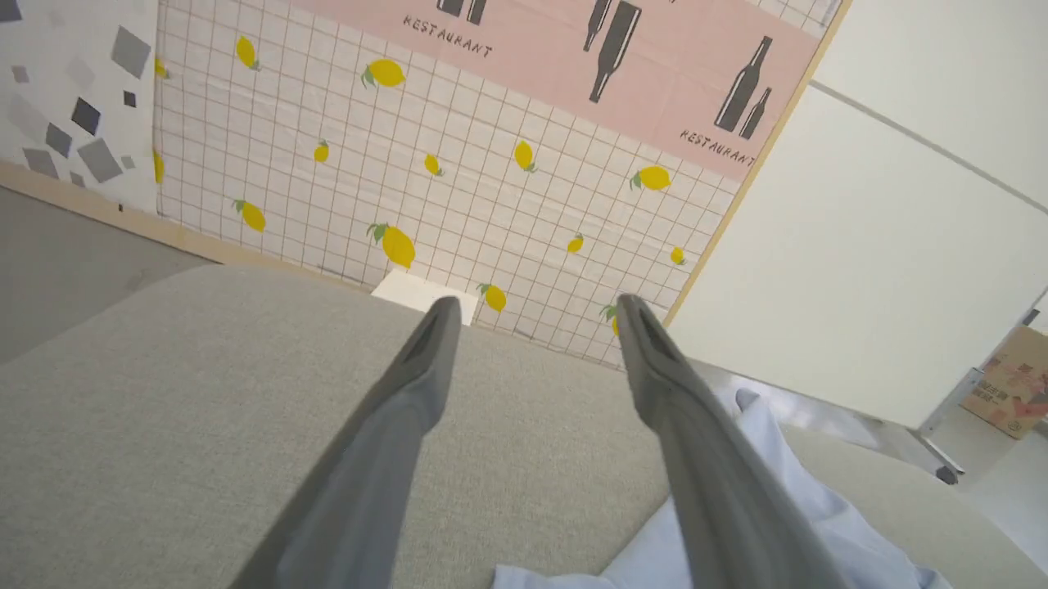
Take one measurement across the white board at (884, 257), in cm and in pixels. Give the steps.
Physical size ≈ 77.2 cm
Opposite edges: (808, 394), (941, 156)
Size in pixels = sqrt((941 - 808)^2 + (394 - 156)^2) = 273 px
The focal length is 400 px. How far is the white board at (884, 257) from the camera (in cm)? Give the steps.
Depth = focal length * physical size / size in pixels = 400 * 77.2 / 273 = 113.1 cm
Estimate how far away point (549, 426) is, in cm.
35.4
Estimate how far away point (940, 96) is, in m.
0.890
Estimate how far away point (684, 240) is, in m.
0.917
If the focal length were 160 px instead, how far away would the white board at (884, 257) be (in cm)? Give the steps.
Depth = focal length * physical size / size in pixels = 160 * 77.2 / 273 = 45.2 cm
